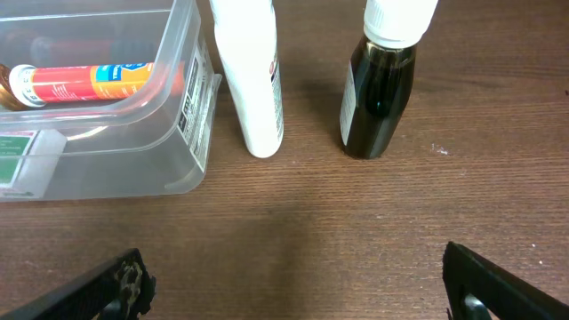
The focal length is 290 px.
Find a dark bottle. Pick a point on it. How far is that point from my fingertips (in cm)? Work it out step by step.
Where the fingertips would meet: pixel (281, 264), depth ≈ 9.5 cm
Dark bottle: pixel (382, 62), depth ≈ 14.5 cm
Forward = object depth - fingertip depth = 14.5 - 9.5 = 5.0 cm
Right of the fingertips ≈ 5.1 cm
Down from the fingertips ≈ -8.3 cm
Straight-line distance = sqrt(forward^2 + right^2 + down^2) = sqrt(5.0^2 + 5.1^2 + (-8.3)^2) = 10.9 cm
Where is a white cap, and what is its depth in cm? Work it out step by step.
Pixel: (397, 18)
Opposite edges: (364, 24), (428, 24)
Apparent span = 428 - 364 = 64 px
Real span ≈ 2.8 cm
Distance from the camera = focal length * real span / apparent span = 290 * 2.8 / 64 = 12.7 cm
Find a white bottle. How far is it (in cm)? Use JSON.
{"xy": [245, 21], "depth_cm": 12.8}
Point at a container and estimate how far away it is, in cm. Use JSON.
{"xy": [105, 148], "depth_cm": 14.3}
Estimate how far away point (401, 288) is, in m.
0.167
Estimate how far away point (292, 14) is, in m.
0.306
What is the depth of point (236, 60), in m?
0.139
